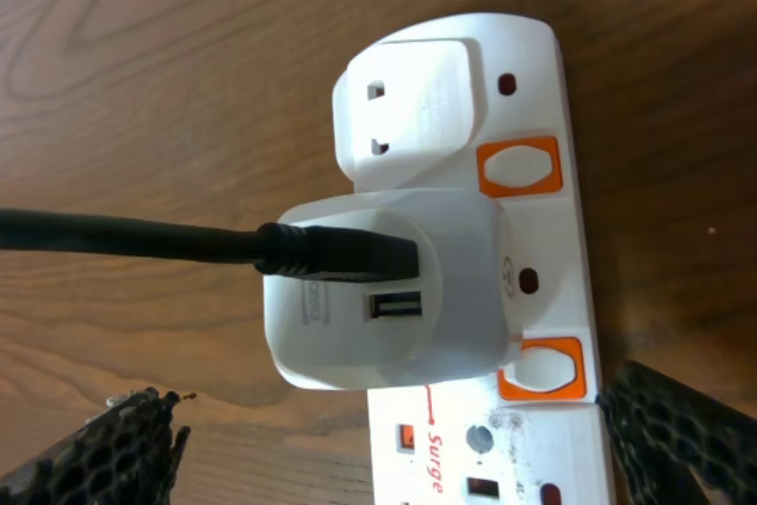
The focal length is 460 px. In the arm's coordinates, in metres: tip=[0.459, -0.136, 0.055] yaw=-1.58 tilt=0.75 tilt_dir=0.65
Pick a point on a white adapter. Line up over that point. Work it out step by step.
White adapter: pixel (411, 331)
Spot straight below the gripper: (442, 390)
Offset right in the image ≈ 0.007 m (as if seen from straight overhead; perspective puts the point's pixel left of the landing spot)
Offset up in the image ≈ 0.018 m
Image right, in the arm's axes = (cos(yaw), sin(yaw)) = (cos(-1.58), sin(-1.58)) = (-0.009, -1.000)
Image up, in the arm's axes = (-sin(yaw), cos(yaw)) = (1.000, -0.009)
Move = offset right * image right + offset up * image up = 0.007 * (-0.009, -1.000) + 0.018 * (1.000, -0.009) = (0.018, -0.007) m
Goal = tip + move = (0.459, -0.136) + (0.018, -0.007) = (0.477, -0.143) m
Length of the move = sqrt(0.018^2 + (-0.007)^2) = 0.019 m
Lined up to begin with (within 0.02 m)? 0.019 < 0.02, so yes
